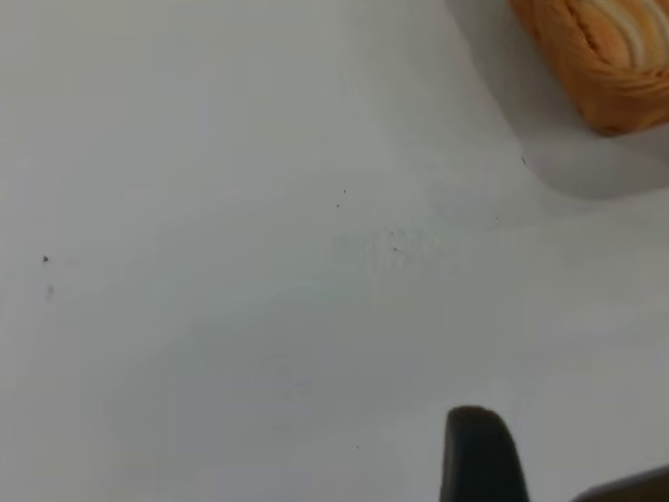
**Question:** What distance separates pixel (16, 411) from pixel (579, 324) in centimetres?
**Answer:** 28.9 cm

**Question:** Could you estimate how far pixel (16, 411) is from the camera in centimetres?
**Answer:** 44.8 cm

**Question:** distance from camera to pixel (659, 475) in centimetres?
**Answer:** 41.9 cm

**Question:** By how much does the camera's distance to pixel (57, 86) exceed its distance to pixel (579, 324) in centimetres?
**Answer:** 9.3 cm

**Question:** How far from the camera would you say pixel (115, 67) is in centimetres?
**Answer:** 55.3 cm

